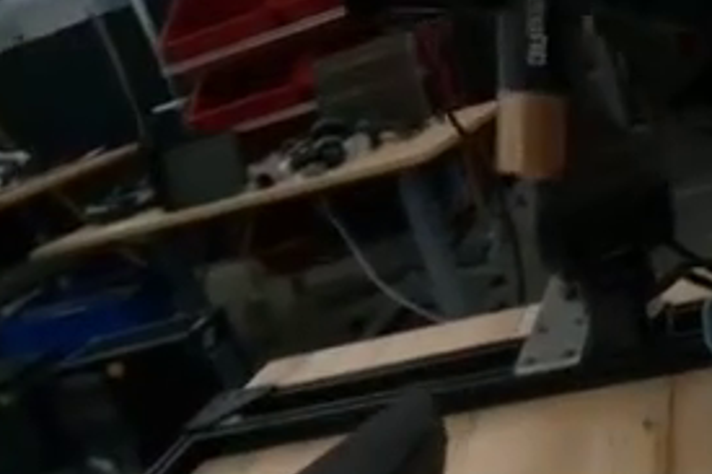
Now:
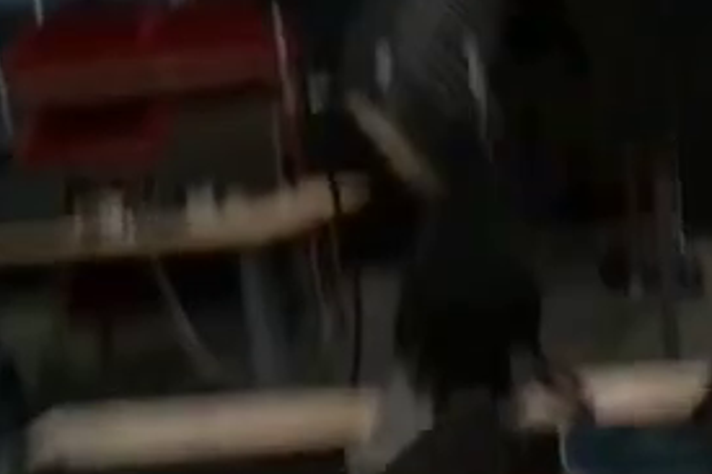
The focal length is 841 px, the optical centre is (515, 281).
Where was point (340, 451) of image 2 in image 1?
[508, 366]
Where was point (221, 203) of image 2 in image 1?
[374, 133]
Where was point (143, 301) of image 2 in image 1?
[320, 235]
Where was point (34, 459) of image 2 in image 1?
[256, 394]
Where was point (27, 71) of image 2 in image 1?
[179, 39]
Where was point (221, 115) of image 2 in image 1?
[358, 46]
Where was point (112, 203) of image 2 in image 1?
[280, 150]
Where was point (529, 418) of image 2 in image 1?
[678, 305]
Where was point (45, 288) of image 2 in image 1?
[236, 237]
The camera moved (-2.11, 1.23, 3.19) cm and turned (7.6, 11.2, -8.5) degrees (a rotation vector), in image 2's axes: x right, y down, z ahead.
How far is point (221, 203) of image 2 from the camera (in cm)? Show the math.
In image 1: (374, 133)
Lens distortion: small
Without the rotation = (374, 133) rotated by (-7.6, -11.2, 8.5) degrees = (218, 209)
Disparity in y = 209 - 203 = 6 px, too small to triangulate
Estimated depth ≈ 264.9 cm
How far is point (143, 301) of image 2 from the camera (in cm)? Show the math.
In image 1: (320, 235)
Lens distortion: small
Without the rotation = (320, 235) rotated by (-7.6, -11.2, 8.5) degrees = (138, 304)
Disparity in x = 138 - 143 = -5 px, too small to triangulate
Estimated depth ≈ 333.3 cm
